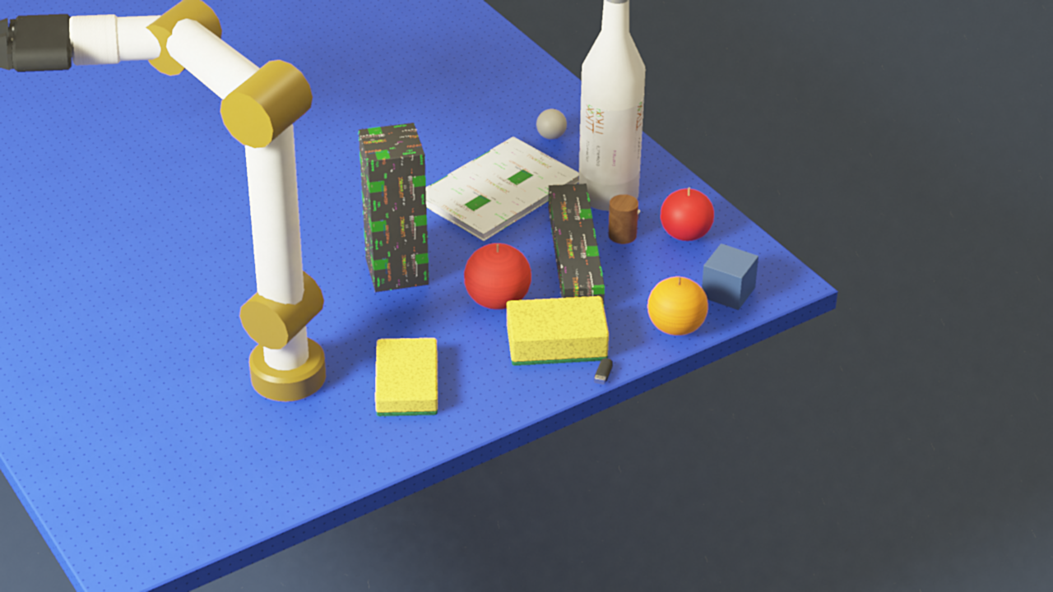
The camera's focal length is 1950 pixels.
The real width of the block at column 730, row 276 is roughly 0.07 meters.
